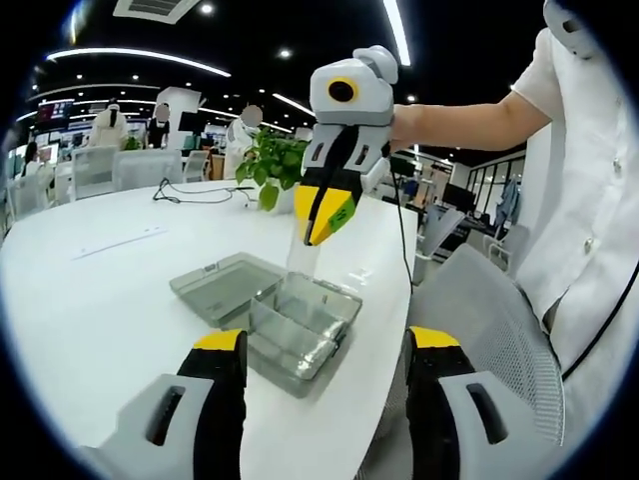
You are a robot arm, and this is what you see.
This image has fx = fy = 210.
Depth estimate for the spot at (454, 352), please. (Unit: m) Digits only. 0.072
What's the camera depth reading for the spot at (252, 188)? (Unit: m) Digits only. 1.076
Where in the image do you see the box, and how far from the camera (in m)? (329, 303), 0.308m
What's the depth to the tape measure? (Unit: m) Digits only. No tape measure in view
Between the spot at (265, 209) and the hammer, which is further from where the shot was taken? Can't see any hammer
